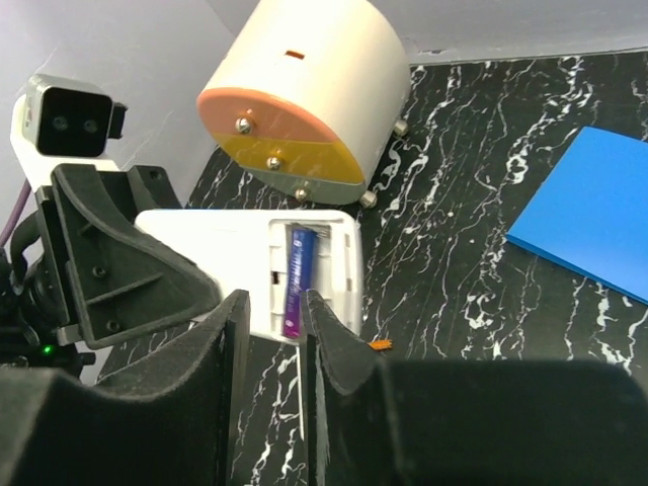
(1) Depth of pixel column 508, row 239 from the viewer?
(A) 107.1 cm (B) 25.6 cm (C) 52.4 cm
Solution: C
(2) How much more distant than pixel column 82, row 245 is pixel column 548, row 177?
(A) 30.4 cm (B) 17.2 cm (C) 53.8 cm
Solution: A
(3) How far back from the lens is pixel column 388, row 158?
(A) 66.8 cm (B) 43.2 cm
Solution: A
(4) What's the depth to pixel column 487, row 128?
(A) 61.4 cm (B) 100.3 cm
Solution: A
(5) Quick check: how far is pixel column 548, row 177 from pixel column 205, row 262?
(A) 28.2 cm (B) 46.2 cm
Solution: B
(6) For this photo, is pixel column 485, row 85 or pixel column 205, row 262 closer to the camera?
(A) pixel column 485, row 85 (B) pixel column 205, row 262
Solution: B
